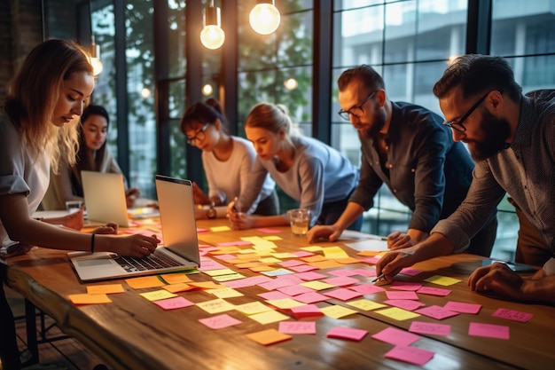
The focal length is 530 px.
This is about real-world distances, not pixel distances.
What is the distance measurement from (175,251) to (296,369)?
109 centimetres

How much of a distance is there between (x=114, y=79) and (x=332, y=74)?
3344 mm

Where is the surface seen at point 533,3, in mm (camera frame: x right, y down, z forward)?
(1451, -1031, 3023)

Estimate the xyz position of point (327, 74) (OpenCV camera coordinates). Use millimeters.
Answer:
(370, -813, 3939)

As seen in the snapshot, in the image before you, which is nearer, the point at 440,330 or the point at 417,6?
the point at 440,330

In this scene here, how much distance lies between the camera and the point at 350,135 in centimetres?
413

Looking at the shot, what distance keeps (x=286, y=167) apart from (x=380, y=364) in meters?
1.86

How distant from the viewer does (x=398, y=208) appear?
154 inches

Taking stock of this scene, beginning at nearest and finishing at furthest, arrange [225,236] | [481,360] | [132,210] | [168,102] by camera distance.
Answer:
1. [481,360]
2. [225,236]
3. [132,210]
4. [168,102]

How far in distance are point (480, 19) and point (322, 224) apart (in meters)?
1.46

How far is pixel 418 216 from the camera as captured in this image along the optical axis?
2.13m

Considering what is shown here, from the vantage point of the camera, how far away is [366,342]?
46.9 inches

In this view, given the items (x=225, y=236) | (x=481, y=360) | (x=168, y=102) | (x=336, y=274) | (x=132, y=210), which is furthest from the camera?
(x=168, y=102)

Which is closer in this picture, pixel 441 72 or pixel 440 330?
pixel 440 330

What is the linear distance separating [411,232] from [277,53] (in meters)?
2.83

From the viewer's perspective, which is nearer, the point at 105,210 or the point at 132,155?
the point at 105,210

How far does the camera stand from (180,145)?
5625 mm

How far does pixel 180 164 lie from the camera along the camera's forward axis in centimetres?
568

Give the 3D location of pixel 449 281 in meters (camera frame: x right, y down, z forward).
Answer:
(0.54, 0.30, 1.68)

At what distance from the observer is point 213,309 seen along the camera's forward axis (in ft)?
4.67

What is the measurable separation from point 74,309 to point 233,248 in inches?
33.9

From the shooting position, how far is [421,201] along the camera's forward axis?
215 cm

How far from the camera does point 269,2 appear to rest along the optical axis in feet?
7.75
